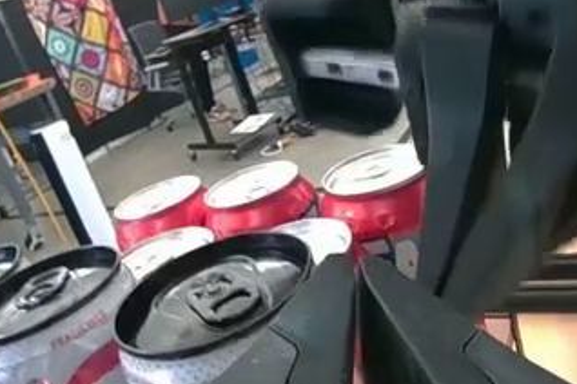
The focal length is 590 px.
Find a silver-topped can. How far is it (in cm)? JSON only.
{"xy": [205, 301], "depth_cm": 15.1}
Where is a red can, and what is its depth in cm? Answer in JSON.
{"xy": [160, 209], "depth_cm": 33.5}
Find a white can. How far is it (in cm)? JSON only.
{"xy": [31, 334], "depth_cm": 16.3}
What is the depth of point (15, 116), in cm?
389.0
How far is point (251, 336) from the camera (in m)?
0.137
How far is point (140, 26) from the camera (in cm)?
525.6
